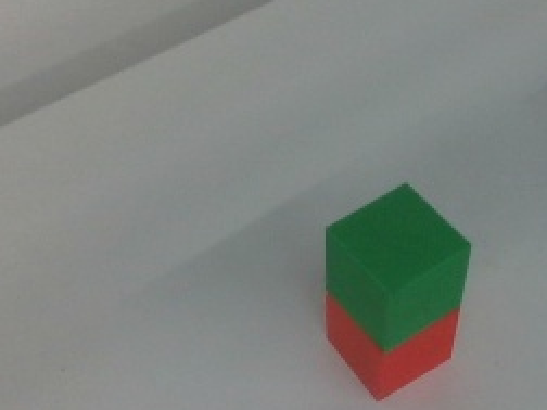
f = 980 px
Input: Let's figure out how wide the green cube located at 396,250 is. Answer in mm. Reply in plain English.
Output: The green cube located at 396,250 measures 67 mm across.
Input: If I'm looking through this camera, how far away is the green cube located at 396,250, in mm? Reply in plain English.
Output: In camera coordinates, the green cube located at 396,250 has a depth of 452 mm.
